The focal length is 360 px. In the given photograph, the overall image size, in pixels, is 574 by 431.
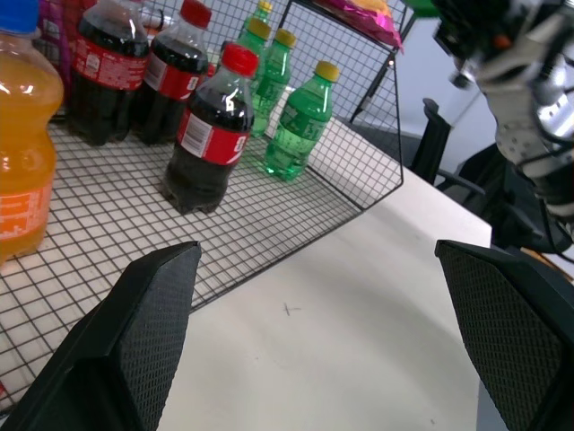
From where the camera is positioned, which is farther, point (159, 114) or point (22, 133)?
point (159, 114)

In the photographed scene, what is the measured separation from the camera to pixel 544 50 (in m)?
0.254

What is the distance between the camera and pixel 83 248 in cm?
25.3

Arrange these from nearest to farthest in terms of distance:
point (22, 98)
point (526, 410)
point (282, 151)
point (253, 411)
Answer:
point (526, 410) < point (22, 98) < point (253, 411) < point (282, 151)

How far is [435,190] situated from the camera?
0.801m

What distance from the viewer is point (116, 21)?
11.40 inches

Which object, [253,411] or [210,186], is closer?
[253,411]

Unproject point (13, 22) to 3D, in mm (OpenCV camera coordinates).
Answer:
(-121, -87, 152)

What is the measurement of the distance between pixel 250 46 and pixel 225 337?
35.6cm

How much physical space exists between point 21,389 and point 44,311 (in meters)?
0.048

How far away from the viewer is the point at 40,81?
0.568ft

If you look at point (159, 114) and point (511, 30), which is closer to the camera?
point (511, 30)

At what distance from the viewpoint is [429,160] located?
105.9 centimetres

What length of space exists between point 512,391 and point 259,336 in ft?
0.699

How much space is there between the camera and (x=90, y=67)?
0.295 metres

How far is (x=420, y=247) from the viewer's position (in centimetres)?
51.6

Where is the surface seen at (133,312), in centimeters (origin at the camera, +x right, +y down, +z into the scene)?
(-2.8, 1.7, 6.4)

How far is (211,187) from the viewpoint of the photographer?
0.321m

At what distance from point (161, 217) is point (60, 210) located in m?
0.079

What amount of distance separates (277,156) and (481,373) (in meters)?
0.402

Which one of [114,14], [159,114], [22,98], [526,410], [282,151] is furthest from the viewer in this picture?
[282,151]

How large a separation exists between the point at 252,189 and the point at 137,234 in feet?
0.552

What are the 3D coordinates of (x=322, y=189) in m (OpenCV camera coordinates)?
(0.050, -0.046, 0.520)
